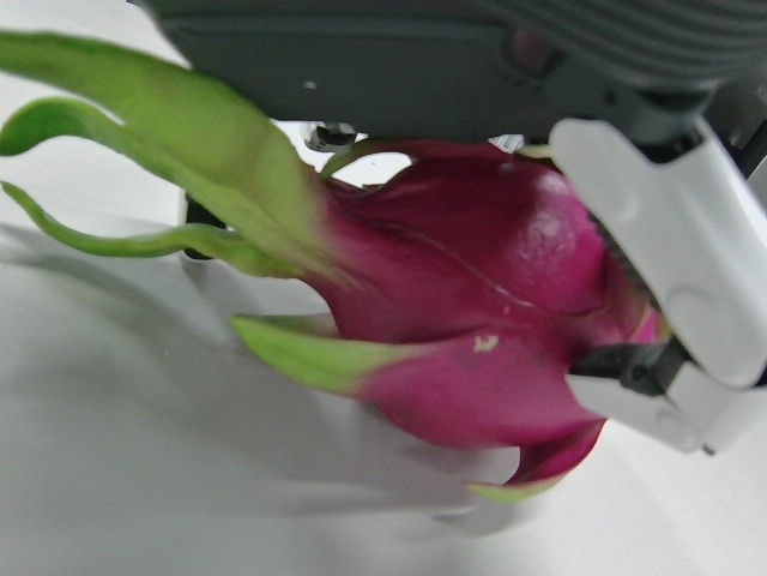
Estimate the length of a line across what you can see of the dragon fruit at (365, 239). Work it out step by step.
Actual size ≈ 13.2 cm
Opposite edges: (24, 33), (570, 364)
Size in pixels = √((570 - 24)² + (364 - 33)²) = 638 px
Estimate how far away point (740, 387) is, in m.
0.09
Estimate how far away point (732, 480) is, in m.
0.29
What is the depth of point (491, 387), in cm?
13.8
